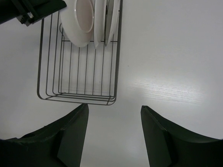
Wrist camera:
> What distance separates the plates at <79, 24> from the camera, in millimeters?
387
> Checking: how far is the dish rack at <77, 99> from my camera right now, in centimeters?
55.4
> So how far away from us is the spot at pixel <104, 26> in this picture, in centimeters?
41.6
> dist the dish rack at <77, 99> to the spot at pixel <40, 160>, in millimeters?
508
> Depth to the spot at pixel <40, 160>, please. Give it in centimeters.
5.6
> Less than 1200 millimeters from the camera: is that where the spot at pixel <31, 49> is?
yes
